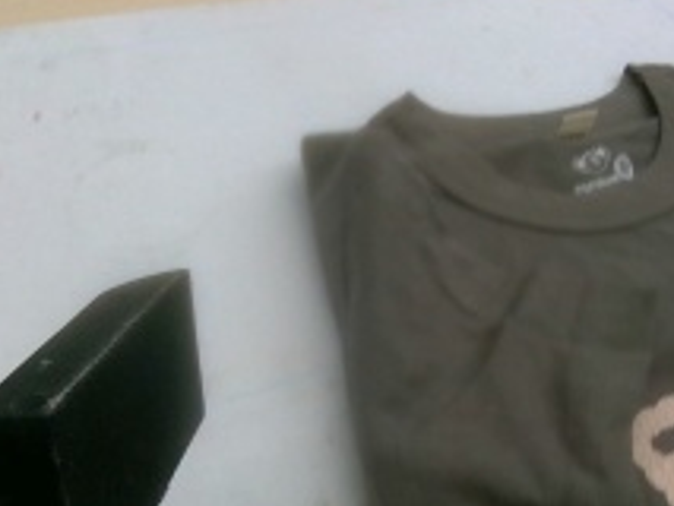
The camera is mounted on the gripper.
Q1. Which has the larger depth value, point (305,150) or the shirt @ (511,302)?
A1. point (305,150)

